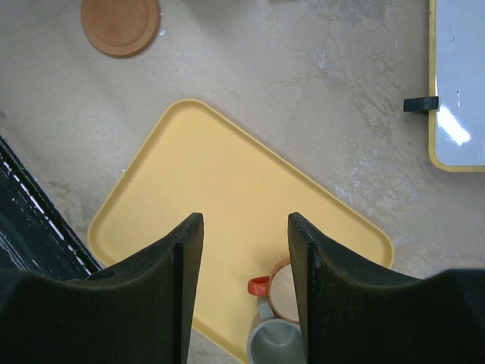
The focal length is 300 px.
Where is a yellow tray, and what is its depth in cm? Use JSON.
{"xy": [198, 163], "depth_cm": 34.4}
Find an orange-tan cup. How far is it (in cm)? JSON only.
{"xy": [276, 286], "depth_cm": 29.4}
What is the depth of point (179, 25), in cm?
33.6
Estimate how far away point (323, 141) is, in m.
0.337
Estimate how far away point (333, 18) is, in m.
0.327
